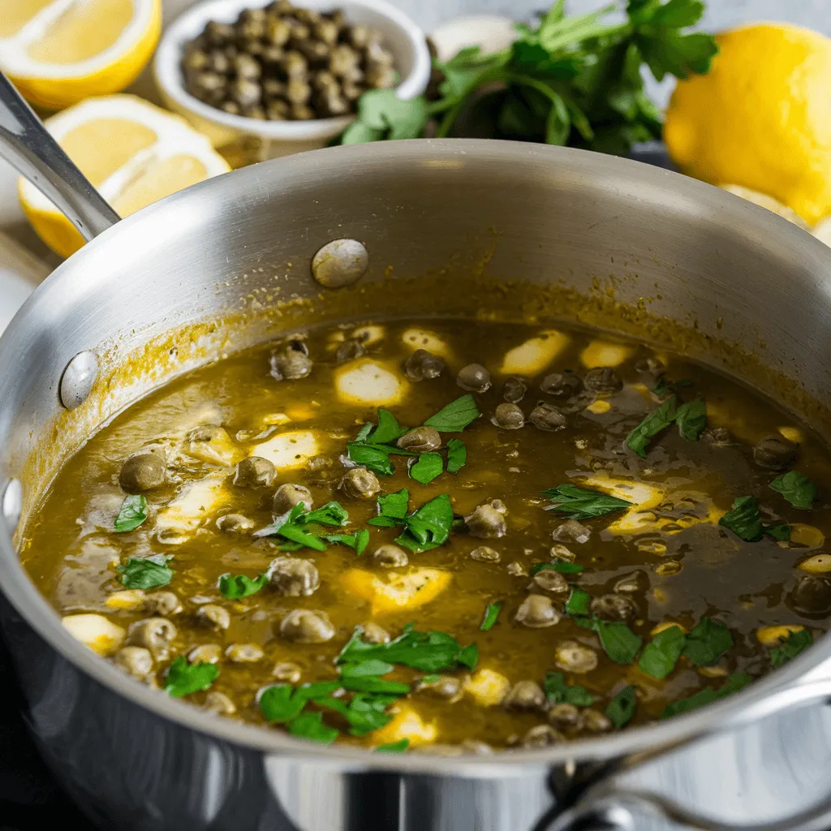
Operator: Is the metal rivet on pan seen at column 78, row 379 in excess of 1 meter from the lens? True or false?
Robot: false
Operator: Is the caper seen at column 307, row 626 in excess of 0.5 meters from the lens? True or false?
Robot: false
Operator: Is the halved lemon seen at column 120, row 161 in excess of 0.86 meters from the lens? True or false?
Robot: false
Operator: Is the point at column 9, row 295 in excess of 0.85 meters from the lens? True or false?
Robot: false
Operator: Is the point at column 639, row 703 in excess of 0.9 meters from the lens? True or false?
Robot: false
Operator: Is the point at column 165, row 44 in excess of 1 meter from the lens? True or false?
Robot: false
